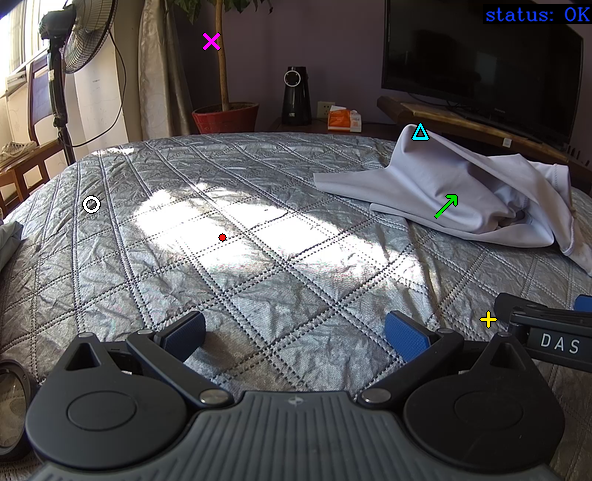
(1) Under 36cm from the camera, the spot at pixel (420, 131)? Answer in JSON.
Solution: {"result": true}
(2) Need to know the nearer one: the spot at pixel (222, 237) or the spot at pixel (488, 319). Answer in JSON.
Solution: {"result": "spot at pixel (488, 319)"}
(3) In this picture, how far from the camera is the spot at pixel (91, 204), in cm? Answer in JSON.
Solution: {"result_cm": 23.4}
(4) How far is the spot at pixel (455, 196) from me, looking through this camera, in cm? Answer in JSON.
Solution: {"result_cm": 20.5}
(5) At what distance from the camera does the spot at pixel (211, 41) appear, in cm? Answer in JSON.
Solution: {"result_cm": 86.0}
